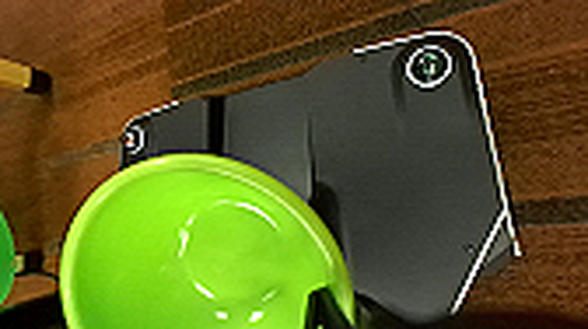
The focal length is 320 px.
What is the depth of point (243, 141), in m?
0.551
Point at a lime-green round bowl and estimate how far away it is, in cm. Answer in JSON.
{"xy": [201, 250], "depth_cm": 16.3}
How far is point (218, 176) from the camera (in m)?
0.144
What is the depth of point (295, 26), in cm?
79.2
